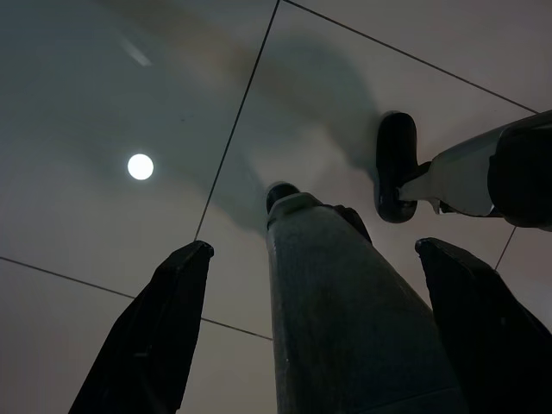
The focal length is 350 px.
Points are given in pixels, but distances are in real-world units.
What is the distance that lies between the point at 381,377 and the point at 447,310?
26 millimetres

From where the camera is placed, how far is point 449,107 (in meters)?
0.643

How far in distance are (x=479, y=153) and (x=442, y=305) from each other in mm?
325

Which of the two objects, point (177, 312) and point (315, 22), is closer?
point (177, 312)

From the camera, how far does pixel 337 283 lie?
5.45 inches

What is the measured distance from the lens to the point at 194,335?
97mm

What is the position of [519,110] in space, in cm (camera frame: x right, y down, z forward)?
(44.8, -18.2, 65.9)

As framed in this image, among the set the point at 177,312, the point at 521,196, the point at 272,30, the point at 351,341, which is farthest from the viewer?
the point at 272,30

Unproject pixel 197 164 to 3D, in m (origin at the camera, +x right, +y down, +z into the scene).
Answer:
(-0.152, -0.074, 0.611)

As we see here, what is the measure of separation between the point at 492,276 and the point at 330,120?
56.7 cm

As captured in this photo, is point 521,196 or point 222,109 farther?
point 222,109

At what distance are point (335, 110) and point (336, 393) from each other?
0.574m

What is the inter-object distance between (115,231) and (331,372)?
1.992 ft

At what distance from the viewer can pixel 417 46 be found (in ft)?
2.021

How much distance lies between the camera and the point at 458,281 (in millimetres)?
90

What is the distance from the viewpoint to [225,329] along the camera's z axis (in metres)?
0.679

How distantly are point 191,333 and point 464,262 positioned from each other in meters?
0.074

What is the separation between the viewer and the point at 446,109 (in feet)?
2.109

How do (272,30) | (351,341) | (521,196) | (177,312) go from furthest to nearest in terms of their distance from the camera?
(272,30)
(521,196)
(351,341)
(177,312)

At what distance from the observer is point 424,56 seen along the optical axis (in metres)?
0.621

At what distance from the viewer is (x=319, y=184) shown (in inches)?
25.29

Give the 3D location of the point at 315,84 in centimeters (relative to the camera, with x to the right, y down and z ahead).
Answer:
(5.6, -21.3, 60.7)
